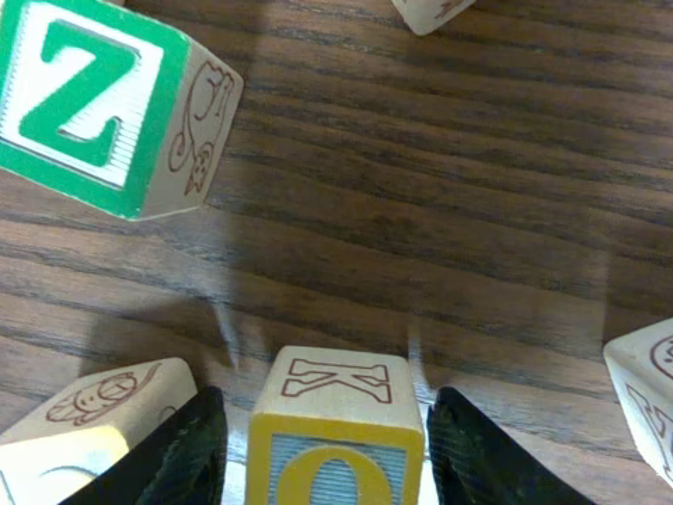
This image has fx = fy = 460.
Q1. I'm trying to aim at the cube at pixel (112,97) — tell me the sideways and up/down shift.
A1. left by 3.1 cm, up by 6.3 cm

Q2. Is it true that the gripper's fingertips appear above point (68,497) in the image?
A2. yes

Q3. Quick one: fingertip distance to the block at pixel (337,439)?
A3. roughly 2.1 cm

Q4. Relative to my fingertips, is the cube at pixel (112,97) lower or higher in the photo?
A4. higher

